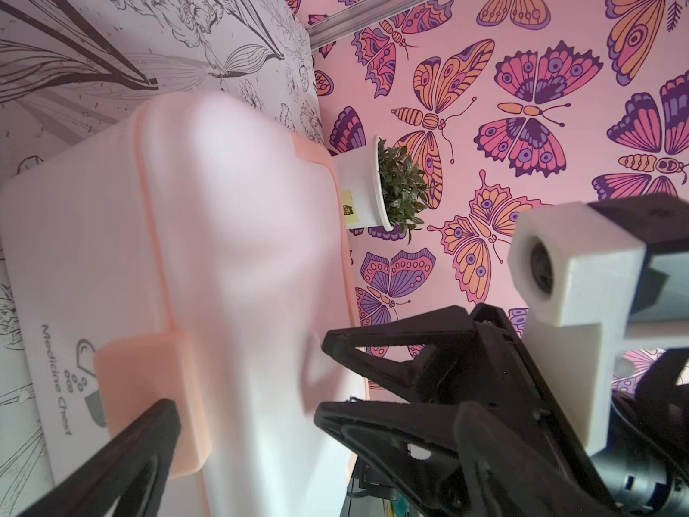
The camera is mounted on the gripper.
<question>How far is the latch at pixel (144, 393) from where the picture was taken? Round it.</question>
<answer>4 in.</answer>
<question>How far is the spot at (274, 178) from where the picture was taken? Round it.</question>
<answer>5 in.</answer>
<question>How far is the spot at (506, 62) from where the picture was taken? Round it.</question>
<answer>24 in.</answer>
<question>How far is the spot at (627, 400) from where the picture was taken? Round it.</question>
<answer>7 in.</answer>
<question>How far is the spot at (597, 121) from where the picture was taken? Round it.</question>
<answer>23 in.</answer>
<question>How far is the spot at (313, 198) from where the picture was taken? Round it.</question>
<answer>7 in.</answer>
